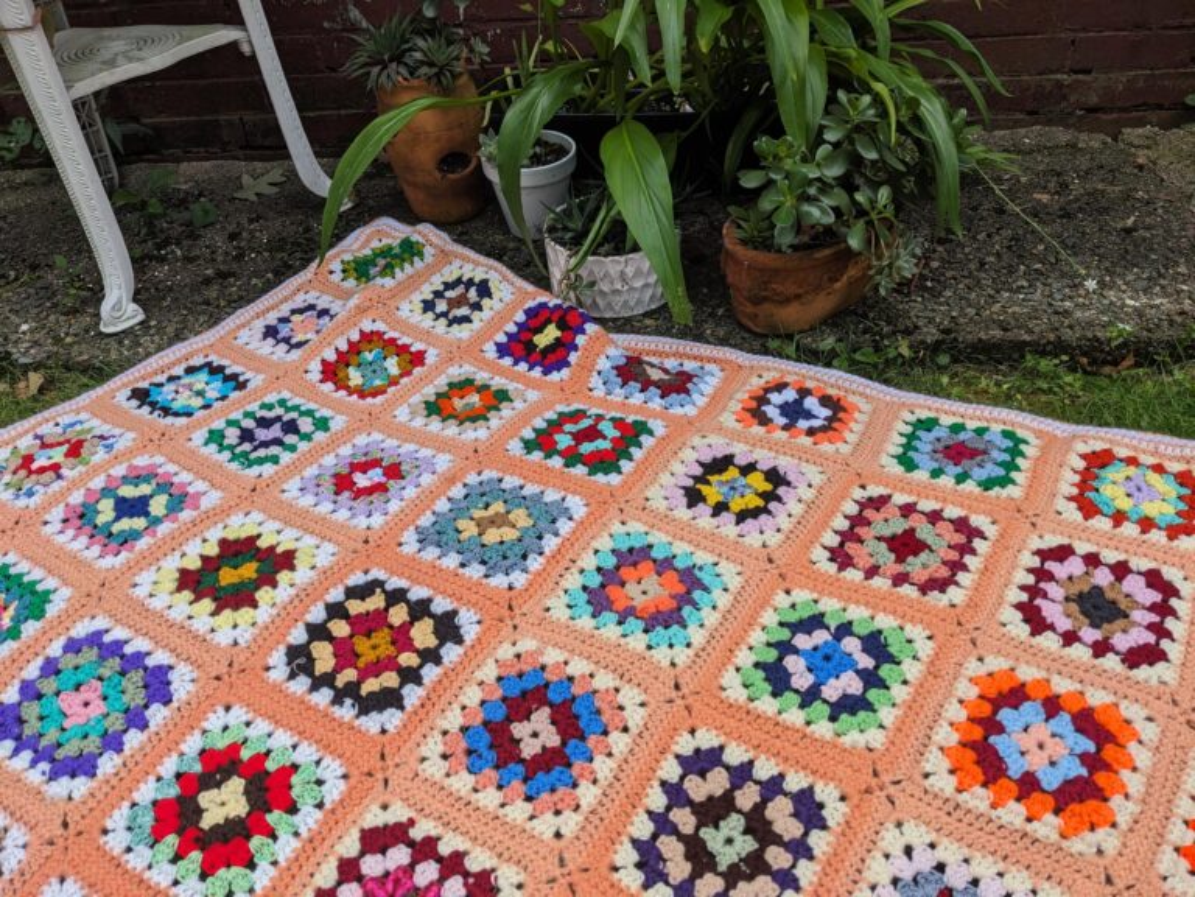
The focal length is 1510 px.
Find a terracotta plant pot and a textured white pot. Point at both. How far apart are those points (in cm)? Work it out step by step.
Terracotta plant pot: at (791, 284), depth ≈ 165.6 cm
Textured white pot: at (606, 282), depth ≈ 172.7 cm
Gap in the image plane ≈ 20.3 cm
Depth gap = 172.7 − 165.6 = 7.1 cm
Straight-line distance = √(gap in the image plane² + depth gap²) = √(20.3² + 7.1²) = 21.5 cm
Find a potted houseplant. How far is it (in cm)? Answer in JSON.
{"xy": [822, 218], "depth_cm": 158.2}
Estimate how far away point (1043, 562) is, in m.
1.382
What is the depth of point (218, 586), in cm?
141.7
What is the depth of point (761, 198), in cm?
160.4
